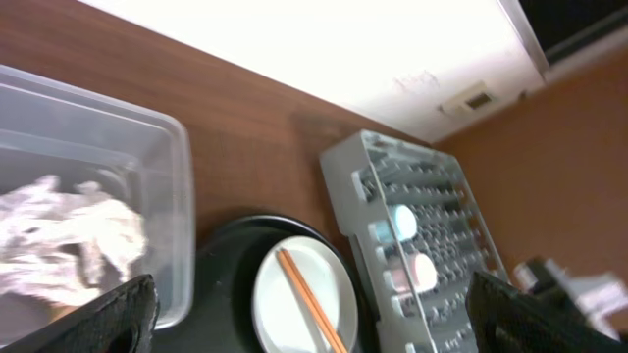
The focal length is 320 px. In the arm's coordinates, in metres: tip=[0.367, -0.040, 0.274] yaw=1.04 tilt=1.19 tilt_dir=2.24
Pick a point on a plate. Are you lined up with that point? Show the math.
Plate: at (288, 332)
Spot straight below the gripper: (91, 351)
Offset right in the image: about 0.218 m
Offset up in the image: about 0.036 m
Image right, in the arm's axes = (cos(yaw), sin(yaw)) = (cos(1.04), sin(1.04)) = (0.506, 0.862)
Image up, in the arm's axes = (-sin(yaw), cos(yaw)) = (-0.862, 0.506)
Move = offset right * image right + offset up * image up = 0.218 * (0.506, 0.862) + 0.036 * (-0.862, 0.506) = (0.079, 0.206) m
Goal = tip + move = (0.367, -0.040) + (0.079, 0.206) = (0.446, 0.166) m
Length of the move = sqrt(0.079^2 + 0.206^2) = 0.221 m
Lined up (within 0.02 m)? 0.221 >= 0.02, so no
